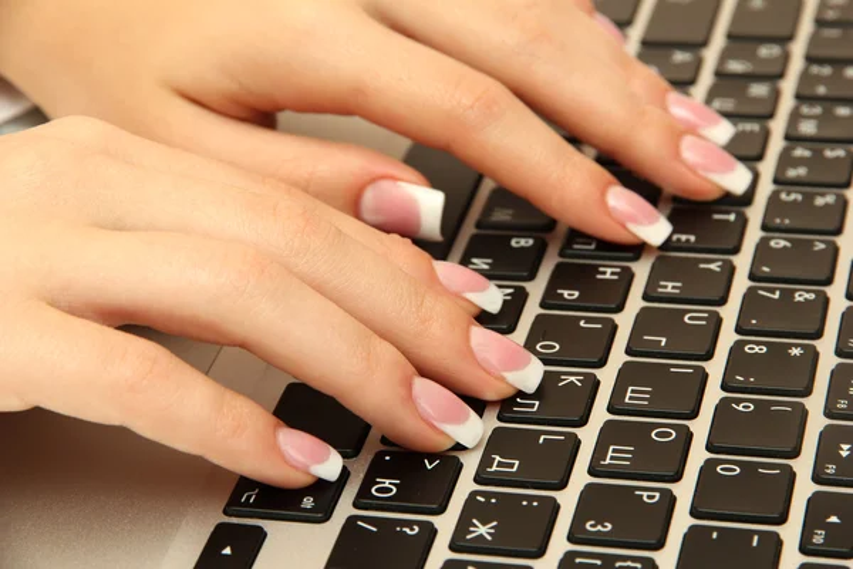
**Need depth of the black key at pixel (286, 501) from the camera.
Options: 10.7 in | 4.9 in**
10.7 in

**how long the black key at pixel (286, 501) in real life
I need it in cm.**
1.7 cm

